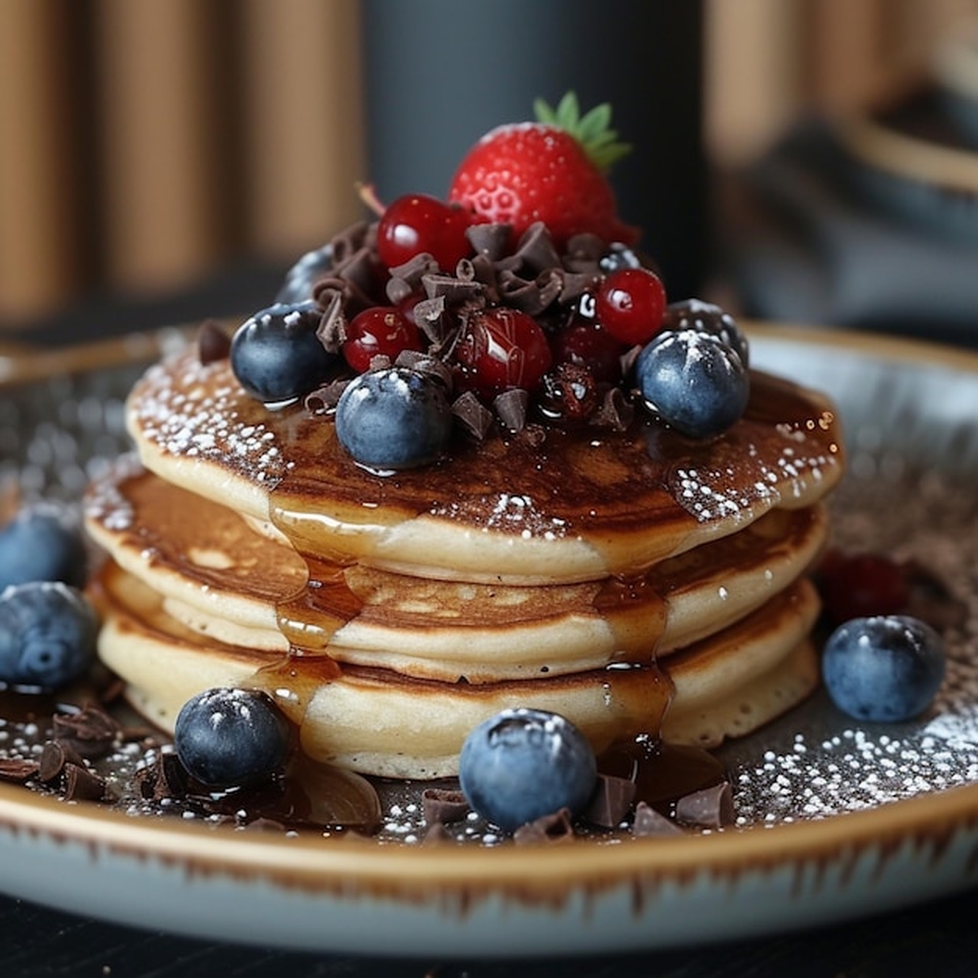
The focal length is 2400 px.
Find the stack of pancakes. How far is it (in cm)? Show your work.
Pixel: (461, 572)
Opposite edges: (105, 566), (805, 578)
Apparent size = sqrt((805 - 105)^2 + (578 - 566)^2) = 700 px
True size ≈ 9.5 cm
Depth = focal length * true size / apparent size = 2400 * 9.5 / 700 = 32.6 cm
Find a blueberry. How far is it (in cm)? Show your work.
Pixel: (525, 767)
Opposite edges: (460, 774), (596, 761)
Apparent size = sqrt((596 - 460)^2 + (774 - 761)^2) = 137 px
True size ≈ 1.7 cm
Depth = focal length * true size / apparent size = 2400 * 1.7 / 137 = 29.8 cm
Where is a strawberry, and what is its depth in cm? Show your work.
Pixel: (547, 174)
Opposite edges: (455, 174), (628, 150)
Apparent size = sqrt((628 - 455)^2 + (174 - 150)^2) = 175 px
True size ≈ 2.6 cm
Depth = focal length * true size / apparent size = 2400 * 2.6 / 175 = 35.7 cm
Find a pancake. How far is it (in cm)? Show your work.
Pixel: (430, 610)
Opposite edges: (92, 535), (786, 585)
Apparent size = sqrt((786 - 92)^2 + (585 - 535)^2) = 696 px
True size ≈ 9.5 cm
Depth = focal length * true size / apparent size = 2400 * 9.5 / 696 = 32.8 cm
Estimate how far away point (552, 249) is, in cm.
34.0
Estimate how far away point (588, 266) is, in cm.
34.2
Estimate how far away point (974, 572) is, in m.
0.392
